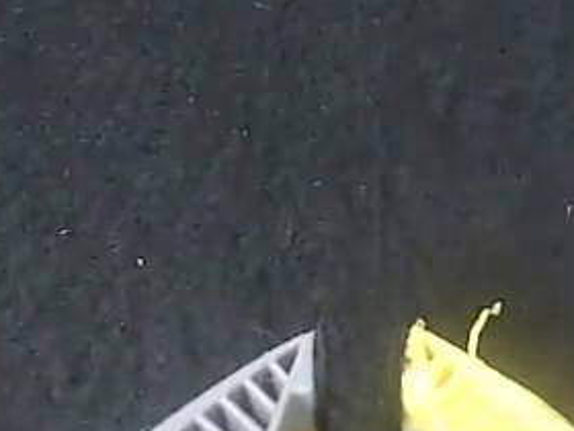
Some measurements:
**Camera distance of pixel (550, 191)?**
It's roughly 17.7 cm from the lens.

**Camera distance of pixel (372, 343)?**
It's roughly 17.2 cm from the lens.

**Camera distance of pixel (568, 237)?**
It's roughly 17.2 cm from the lens.

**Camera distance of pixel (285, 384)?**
It's roughly 12.3 cm from the lens.

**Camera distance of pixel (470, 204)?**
It's roughly 17.9 cm from the lens.

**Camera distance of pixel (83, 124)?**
It's roughly 20.6 cm from the lens.

